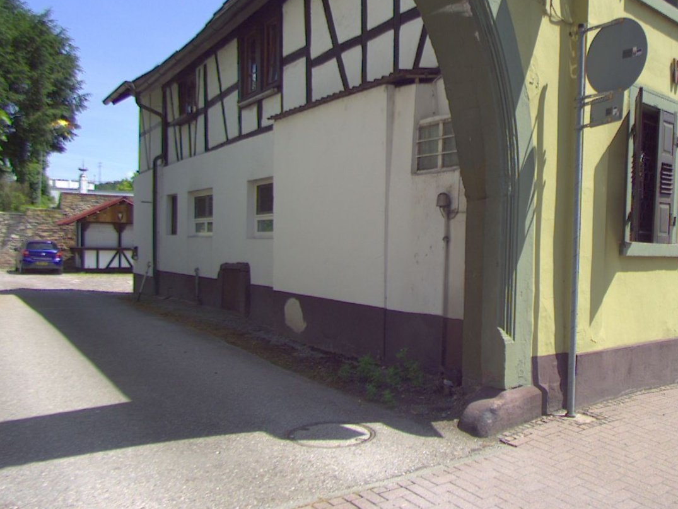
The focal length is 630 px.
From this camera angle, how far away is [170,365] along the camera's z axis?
7.19 metres

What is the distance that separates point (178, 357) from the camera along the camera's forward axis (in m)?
7.64

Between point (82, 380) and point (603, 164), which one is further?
point (82, 380)

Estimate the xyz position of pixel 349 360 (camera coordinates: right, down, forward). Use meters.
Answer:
(0.13, 1.20, 7.40)

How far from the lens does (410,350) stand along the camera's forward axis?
22.2 ft

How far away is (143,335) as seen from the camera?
929 cm

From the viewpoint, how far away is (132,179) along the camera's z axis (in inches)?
742

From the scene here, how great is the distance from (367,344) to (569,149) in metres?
3.25

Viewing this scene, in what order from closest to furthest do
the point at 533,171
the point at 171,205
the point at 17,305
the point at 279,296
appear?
the point at 533,171, the point at 279,296, the point at 17,305, the point at 171,205

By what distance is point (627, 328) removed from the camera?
598 cm

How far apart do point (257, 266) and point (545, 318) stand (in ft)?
21.5

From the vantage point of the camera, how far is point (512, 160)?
16.4ft

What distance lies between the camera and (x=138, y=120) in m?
18.8

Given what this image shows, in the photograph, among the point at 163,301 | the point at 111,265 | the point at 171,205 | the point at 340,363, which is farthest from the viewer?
the point at 111,265

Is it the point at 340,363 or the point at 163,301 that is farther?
the point at 163,301

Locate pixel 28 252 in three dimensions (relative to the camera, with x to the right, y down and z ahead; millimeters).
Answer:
(-13518, -59, 29458)

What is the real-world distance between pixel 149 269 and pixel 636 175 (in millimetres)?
13819

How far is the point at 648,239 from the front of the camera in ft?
20.6

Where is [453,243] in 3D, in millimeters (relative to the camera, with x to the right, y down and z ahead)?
(1164, -111, 6266)

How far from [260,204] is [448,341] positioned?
5955 millimetres

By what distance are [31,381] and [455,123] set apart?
4.67 meters

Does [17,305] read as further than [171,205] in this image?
No

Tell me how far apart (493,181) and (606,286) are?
5.44 feet
